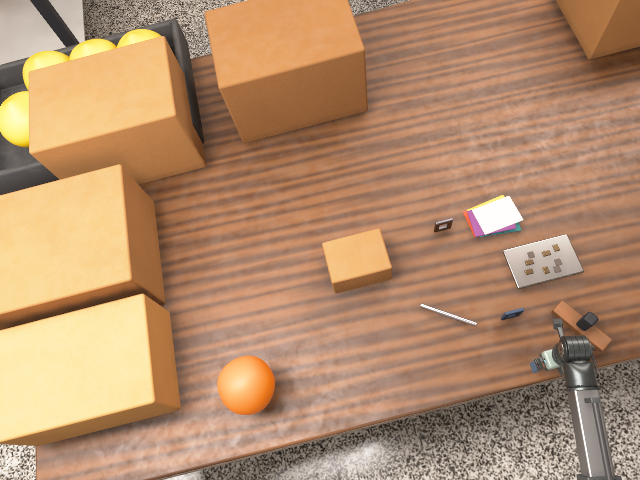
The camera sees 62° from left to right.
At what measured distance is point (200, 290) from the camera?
6.079ft

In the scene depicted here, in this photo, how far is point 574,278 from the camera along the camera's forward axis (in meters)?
1.722

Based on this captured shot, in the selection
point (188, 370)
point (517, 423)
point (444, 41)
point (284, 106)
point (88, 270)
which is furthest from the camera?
point (517, 423)

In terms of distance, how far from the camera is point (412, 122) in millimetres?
2018

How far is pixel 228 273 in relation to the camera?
1.866 meters

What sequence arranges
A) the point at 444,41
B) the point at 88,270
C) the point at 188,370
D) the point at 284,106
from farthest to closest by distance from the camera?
the point at 444,41
the point at 284,106
the point at 188,370
the point at 88,270

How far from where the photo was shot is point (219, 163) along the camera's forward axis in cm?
204.6

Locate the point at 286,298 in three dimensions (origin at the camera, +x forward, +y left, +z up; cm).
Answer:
(180.6, 11.3, -19.7)

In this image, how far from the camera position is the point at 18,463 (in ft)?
8.154

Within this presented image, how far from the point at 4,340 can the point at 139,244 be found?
485 mm

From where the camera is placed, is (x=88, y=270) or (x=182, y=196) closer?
(x=88, y=270)

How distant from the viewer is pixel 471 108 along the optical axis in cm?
201.3

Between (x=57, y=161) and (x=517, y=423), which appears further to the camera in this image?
(x=517, y=423)

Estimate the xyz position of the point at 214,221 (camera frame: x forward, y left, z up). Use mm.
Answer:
(1951, 385, 67)

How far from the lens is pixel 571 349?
4.446 ft

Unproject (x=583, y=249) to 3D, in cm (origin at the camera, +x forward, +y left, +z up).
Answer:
(175.5, -86.4, -3.1)

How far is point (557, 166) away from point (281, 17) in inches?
43.02

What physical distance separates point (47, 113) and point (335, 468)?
1802 mm

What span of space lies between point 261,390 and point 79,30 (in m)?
2.224

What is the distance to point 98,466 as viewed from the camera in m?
1.664

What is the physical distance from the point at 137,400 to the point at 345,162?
42.11 inches

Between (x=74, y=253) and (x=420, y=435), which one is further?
(x=420, y=435)

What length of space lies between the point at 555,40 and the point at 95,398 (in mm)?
2064
